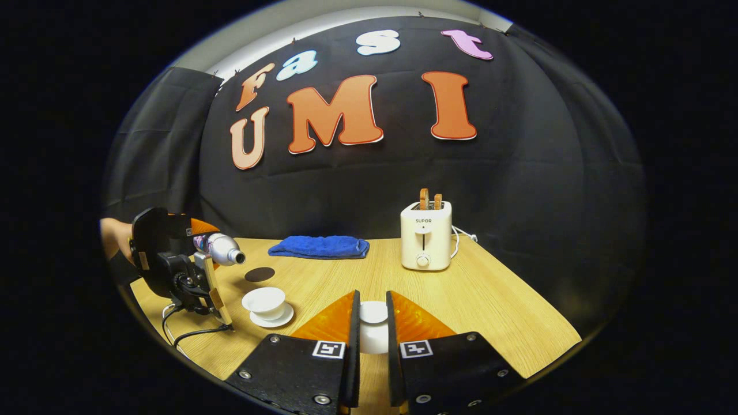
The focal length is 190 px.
Operator: Tell me the distance between the camera and the toaster seen at (x=425, y=236). (in centimeters) Leave out the unit.
Robot: 38.3
Operator: Estimate the camera's range to the white lid seen at (x=373, y=314). (in centimeters) Leave out the unit.
Robot: 11.2
Operator: Hey, which is nearer the camera, the surface at (x=297, y=171) or the surface at (x=490, y=332)?
Robot: surface at (x=490, y=332)
Operator: How much is the distance from the blue cloth seen at (x=320, y=246) to the white lid seen at (x=373, y=314) (centimeters)? Leave out the unit.
Robot: 52.8
Operator: How much is the distance from the toaster seen at (x=425, y=236) to the surface at (x=490, y=332) (centimeters)? Leave out the unit.
Robot: 26.3
